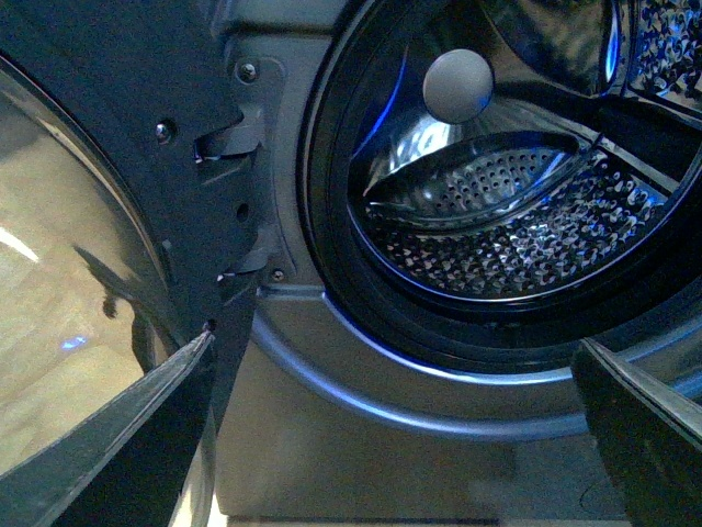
| lens-to-pixel column 70, row 483 distance | 0.059 metres |
| camera-to-pixel column 270, row 53 distance | 0.258 metres |
| viewer distance to pixel column 95, row 139 | 0.169 metres |
| pixel column 177, row 94 range from camera | 0.206 metres |
| lens-to-pixel column 440, row 433 distance | 0.440 metres |
| distance camera to pixel column 361, row 51 | 0.258 metres |
